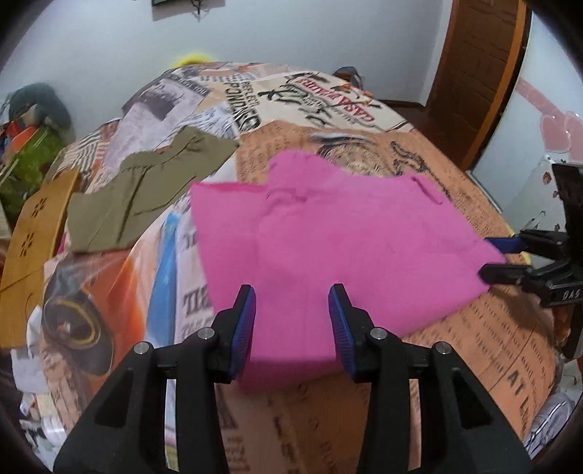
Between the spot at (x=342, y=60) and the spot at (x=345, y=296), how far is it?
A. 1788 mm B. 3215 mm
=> A
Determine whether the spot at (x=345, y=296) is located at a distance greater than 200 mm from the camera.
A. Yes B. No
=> B
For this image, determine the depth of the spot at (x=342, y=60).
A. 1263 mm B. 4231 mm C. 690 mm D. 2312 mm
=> A
